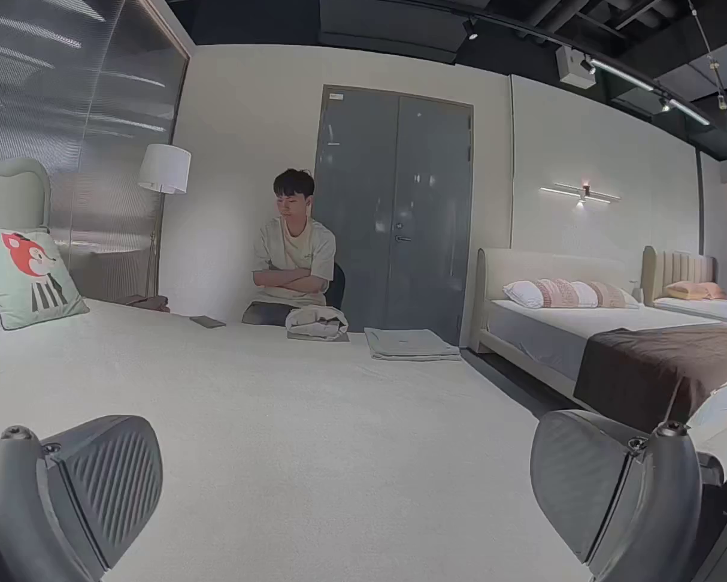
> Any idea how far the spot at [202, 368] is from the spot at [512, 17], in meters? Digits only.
4.052
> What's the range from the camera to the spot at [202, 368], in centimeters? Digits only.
79.4
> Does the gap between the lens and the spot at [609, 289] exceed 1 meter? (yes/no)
Yes.
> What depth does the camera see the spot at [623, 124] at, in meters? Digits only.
3.016
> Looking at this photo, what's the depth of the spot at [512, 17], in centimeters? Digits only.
256.6
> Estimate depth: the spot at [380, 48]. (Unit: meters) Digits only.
2.619
